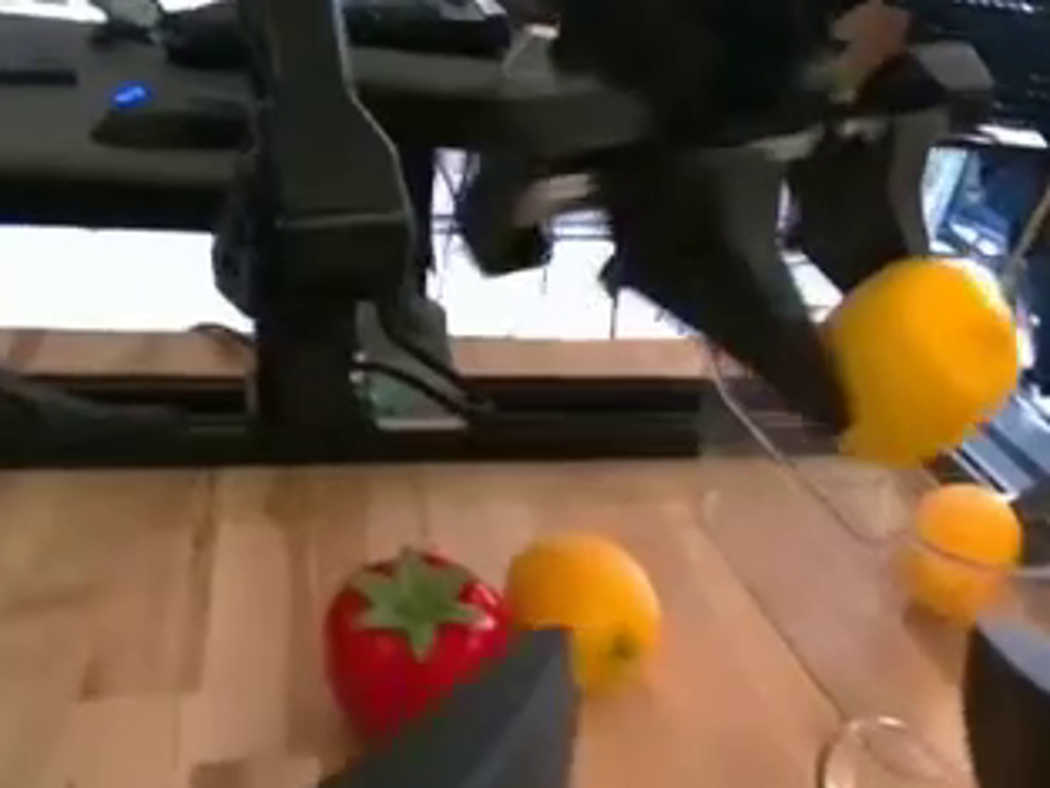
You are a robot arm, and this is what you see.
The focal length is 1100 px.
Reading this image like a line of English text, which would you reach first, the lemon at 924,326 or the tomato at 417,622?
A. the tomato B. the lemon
A
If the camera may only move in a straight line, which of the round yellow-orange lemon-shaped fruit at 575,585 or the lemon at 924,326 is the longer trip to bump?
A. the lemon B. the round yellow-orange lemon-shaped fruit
B
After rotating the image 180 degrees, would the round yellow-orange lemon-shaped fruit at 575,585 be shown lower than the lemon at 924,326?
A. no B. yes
A
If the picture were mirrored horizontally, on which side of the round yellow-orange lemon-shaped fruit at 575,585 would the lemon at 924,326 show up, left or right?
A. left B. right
A
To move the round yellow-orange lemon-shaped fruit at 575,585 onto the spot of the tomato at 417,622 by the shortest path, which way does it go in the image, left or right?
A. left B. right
A
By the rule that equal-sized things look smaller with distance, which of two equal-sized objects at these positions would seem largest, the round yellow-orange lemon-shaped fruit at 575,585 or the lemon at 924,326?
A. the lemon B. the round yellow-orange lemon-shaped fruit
A
